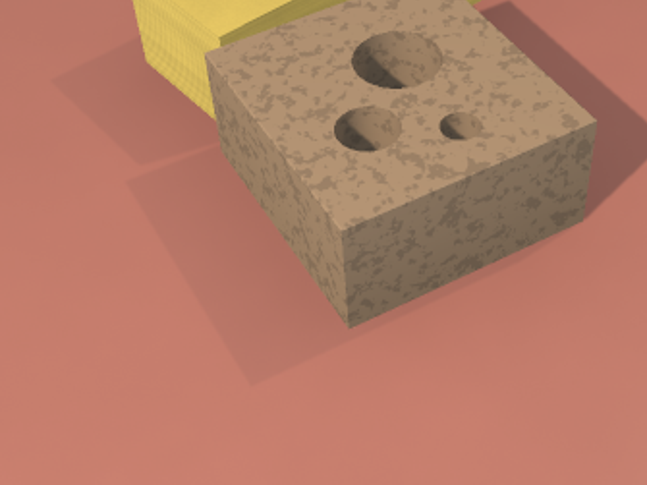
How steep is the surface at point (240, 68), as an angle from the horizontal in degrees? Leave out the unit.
0
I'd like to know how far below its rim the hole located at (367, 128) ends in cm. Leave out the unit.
1.4
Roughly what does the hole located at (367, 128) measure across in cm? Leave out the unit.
1.9
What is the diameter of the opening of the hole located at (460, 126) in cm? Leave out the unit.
1.2
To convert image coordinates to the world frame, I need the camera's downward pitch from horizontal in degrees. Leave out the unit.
47
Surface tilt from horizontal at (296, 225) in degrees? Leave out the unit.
90
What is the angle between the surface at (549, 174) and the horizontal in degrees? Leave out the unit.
90
